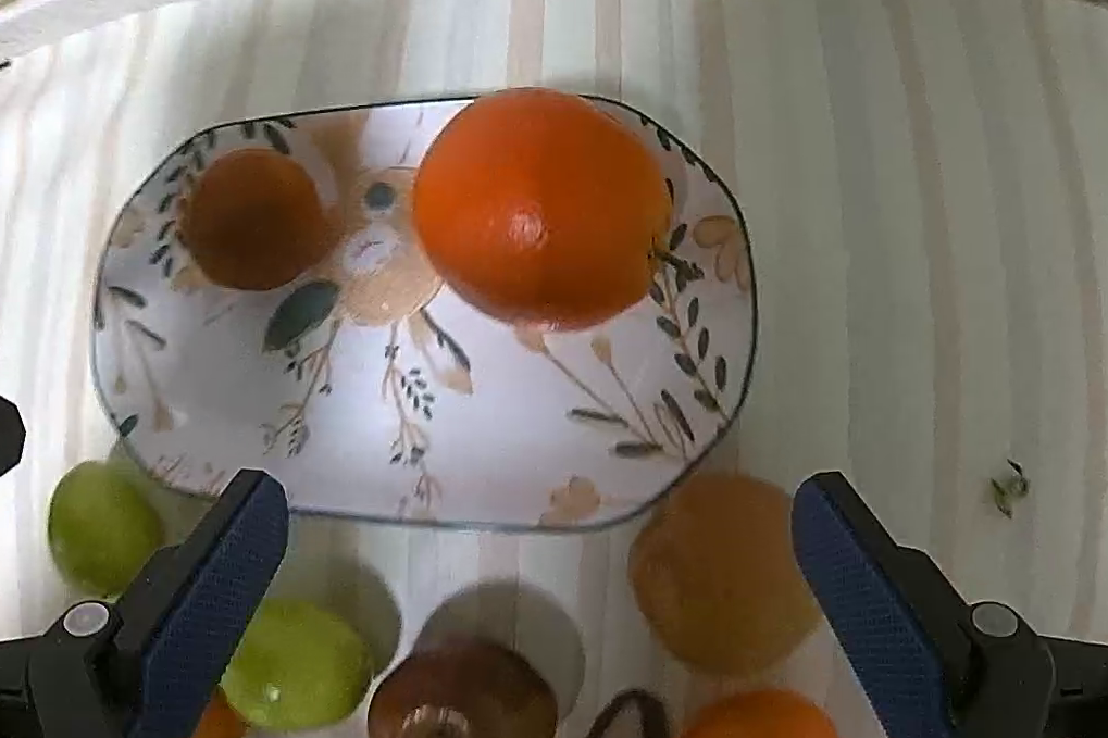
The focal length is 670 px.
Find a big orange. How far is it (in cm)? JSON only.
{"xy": [544, 209], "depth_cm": 18.6}
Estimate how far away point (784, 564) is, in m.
0.176
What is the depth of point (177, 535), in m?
0.257
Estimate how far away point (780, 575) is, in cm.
17.4
